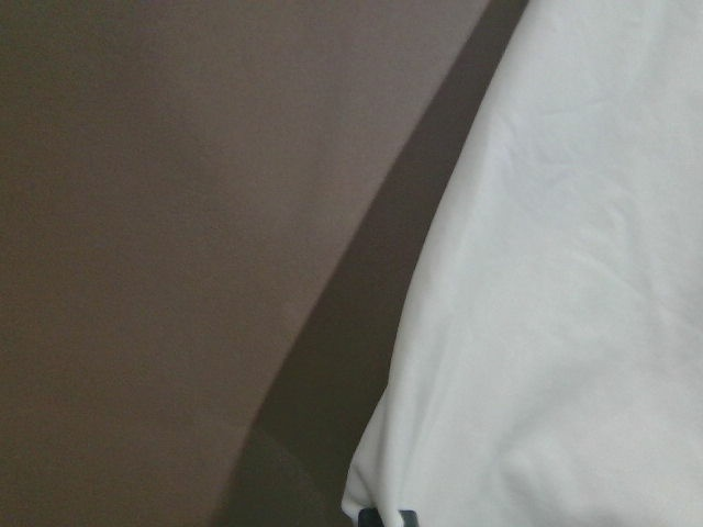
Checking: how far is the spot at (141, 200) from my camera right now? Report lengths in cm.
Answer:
17 cm.
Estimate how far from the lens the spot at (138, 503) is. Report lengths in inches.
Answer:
7 in.
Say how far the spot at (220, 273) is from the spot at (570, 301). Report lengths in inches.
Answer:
5 in.
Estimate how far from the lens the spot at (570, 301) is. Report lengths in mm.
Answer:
204 mm.
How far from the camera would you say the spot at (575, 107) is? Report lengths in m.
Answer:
0.20 m.
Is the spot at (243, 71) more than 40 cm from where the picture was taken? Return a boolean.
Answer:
False
